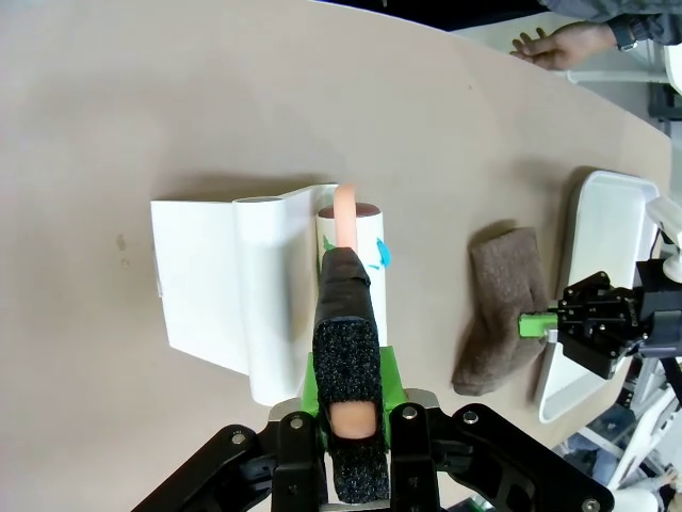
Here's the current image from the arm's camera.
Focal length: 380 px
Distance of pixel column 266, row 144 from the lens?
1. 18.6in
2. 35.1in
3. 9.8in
3
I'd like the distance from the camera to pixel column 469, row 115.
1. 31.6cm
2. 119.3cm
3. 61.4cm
1
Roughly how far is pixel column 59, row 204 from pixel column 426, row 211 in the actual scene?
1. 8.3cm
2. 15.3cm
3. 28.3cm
3
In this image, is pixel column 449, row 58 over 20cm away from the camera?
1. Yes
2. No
1
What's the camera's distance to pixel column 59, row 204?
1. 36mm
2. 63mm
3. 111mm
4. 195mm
4
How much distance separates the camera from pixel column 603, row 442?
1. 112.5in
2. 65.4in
2
